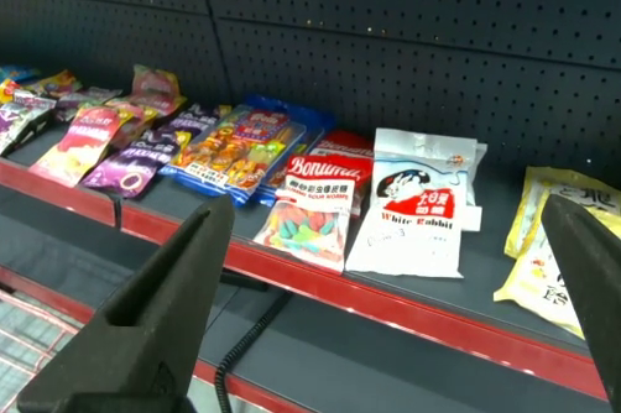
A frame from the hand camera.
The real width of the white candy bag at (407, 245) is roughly 116 mm.
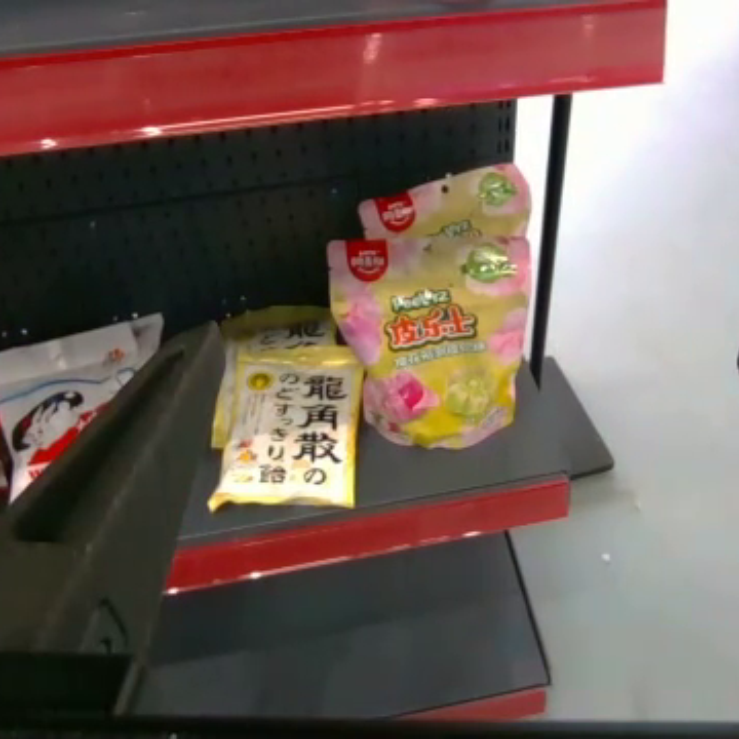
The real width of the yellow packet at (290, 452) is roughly 119 mm.
